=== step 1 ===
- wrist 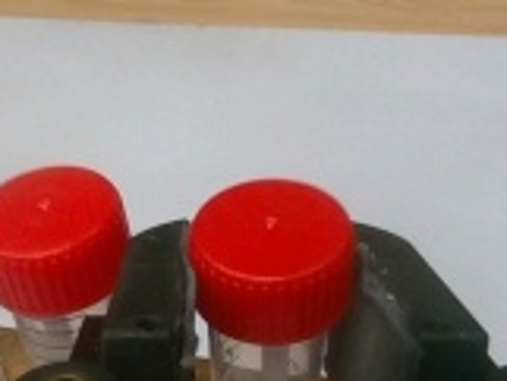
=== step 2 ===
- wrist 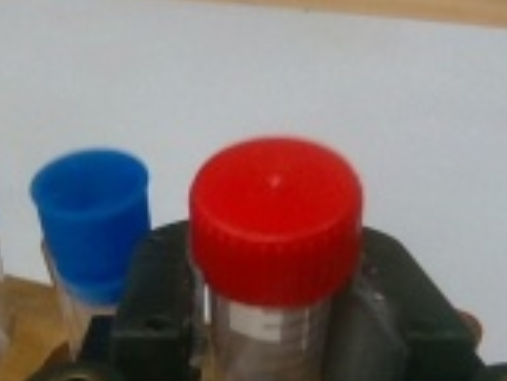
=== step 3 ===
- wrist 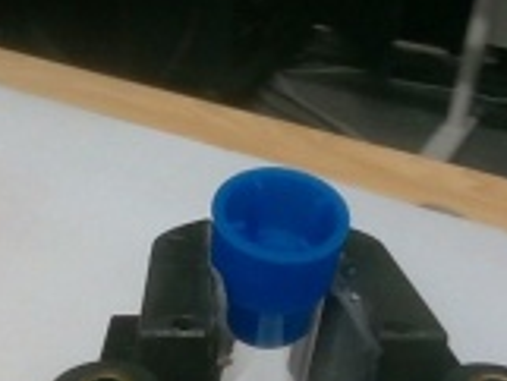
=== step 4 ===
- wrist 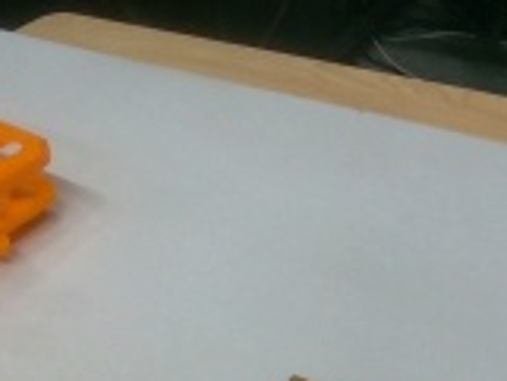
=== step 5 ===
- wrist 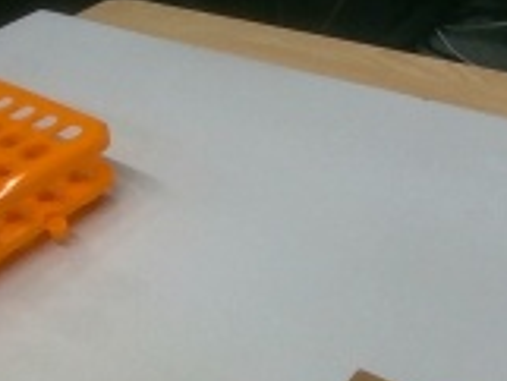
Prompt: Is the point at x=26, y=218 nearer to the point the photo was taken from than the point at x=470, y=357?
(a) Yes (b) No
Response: b

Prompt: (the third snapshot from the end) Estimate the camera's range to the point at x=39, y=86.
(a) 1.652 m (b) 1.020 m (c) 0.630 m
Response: c

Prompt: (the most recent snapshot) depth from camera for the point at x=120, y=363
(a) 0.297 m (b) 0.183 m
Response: a

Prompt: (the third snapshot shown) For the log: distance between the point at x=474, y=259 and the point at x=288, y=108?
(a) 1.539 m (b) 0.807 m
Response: a

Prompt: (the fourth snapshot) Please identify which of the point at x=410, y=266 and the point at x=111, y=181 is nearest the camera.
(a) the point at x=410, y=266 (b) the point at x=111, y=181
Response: a

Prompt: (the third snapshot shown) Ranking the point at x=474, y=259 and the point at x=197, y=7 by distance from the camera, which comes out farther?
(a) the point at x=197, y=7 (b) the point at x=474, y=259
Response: a

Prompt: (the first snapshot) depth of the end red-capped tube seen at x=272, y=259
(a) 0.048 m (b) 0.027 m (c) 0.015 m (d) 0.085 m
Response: d

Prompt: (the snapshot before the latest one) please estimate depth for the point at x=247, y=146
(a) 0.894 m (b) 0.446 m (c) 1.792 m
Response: b

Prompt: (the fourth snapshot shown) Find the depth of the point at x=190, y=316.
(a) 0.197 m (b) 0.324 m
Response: b

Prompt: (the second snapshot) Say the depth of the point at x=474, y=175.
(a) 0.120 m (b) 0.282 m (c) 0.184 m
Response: b

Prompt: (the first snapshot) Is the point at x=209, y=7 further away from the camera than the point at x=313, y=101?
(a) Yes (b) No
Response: a

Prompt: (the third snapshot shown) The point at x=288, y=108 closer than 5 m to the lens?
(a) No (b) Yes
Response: b

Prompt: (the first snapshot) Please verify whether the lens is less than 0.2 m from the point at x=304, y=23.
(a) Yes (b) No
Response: b

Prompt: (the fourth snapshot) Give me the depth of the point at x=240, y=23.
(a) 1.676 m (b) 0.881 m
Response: a

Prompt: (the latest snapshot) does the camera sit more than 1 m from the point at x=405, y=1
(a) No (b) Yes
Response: b

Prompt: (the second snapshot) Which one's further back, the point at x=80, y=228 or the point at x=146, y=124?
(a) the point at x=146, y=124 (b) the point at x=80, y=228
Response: a

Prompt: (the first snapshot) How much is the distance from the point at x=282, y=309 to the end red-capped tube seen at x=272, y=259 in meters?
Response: 0.006 m

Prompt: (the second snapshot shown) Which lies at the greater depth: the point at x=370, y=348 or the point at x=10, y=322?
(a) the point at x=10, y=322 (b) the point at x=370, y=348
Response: a

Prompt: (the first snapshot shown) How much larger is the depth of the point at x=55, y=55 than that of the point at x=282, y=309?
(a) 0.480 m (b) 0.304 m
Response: b

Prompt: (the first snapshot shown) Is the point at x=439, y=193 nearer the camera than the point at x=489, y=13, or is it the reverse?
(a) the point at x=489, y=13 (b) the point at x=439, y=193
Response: b

